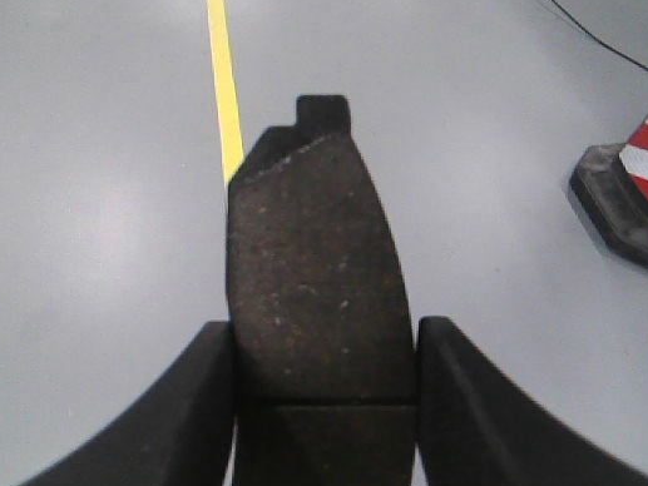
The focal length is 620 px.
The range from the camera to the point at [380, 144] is 1.617 meters.
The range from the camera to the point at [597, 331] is 1.278 meters.
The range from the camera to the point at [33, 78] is 1.731 meters.
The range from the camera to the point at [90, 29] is 1.887 meters.
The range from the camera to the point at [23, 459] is 1.084 meters.
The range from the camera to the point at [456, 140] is 1.634 meters.
